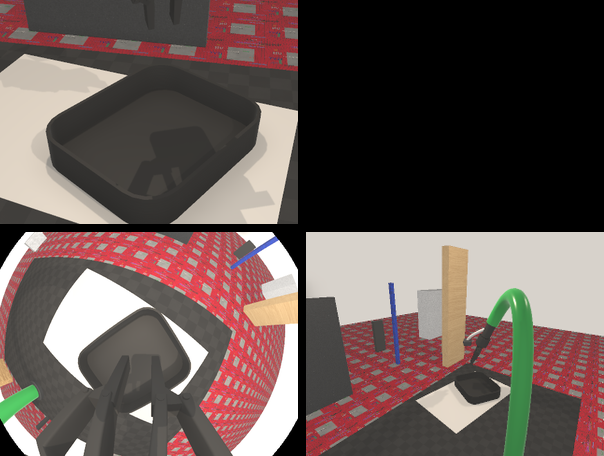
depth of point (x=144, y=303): 25 centimetres.
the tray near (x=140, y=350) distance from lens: 25 centimetres.
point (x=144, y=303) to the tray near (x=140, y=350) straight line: 12 centimetres.
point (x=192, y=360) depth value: 27 centimetres.
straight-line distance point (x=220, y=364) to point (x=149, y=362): 24 centimetres.
